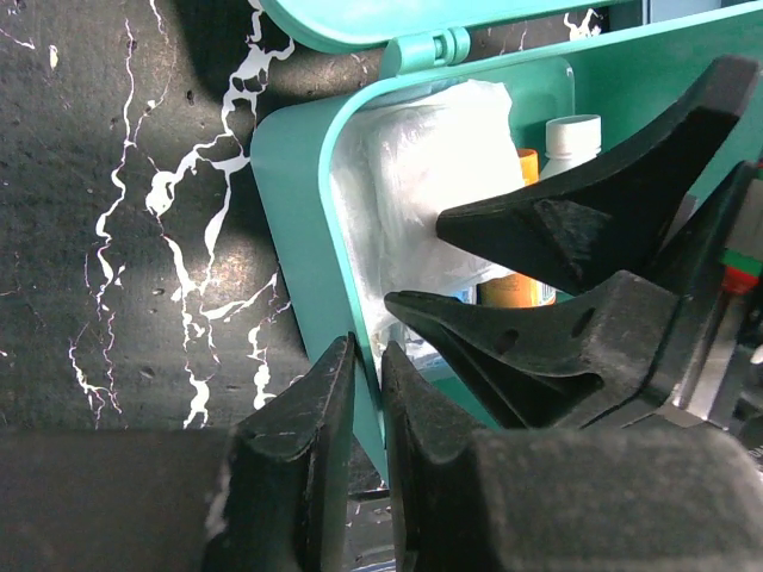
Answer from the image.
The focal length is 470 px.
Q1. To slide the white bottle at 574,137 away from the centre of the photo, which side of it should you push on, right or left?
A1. left

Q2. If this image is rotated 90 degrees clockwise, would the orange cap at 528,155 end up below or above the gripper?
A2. below

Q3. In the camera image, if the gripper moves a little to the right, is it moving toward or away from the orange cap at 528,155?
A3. toward

